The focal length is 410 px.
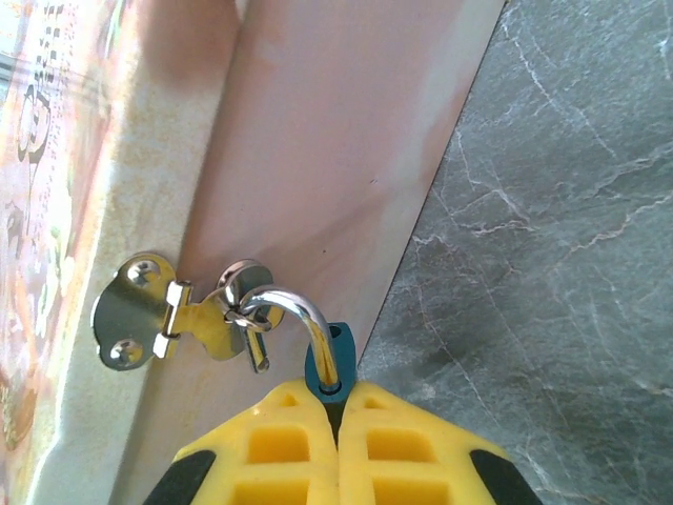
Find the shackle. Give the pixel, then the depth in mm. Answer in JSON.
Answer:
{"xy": [297, 314], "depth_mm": 78}

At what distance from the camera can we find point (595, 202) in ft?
0.30

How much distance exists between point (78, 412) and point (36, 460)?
0.01m

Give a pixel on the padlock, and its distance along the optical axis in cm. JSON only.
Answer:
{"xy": [328, 369], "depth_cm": 8.3}

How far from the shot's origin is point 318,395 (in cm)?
8.4

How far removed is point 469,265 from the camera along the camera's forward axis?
0.11 m

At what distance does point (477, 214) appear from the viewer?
4.38 inches

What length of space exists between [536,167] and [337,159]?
5.1 cm

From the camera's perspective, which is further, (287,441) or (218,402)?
(218,402)

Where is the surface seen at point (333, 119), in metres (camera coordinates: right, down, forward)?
(-0.001, -0.027, 0.086)

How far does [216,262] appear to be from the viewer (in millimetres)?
80

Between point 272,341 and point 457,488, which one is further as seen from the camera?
point 272,341

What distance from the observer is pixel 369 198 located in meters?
0.10

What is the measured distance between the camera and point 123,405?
79 millimetres

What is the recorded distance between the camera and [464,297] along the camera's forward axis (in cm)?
11.1

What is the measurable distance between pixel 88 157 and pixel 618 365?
11.0cm

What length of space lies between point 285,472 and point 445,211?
8.2 cm

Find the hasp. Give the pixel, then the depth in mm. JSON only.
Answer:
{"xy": [168, 314], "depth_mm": 74}

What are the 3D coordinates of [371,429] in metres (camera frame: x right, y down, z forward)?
(0.005, 0.031, 0.071)

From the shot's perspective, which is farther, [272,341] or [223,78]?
[272,341]
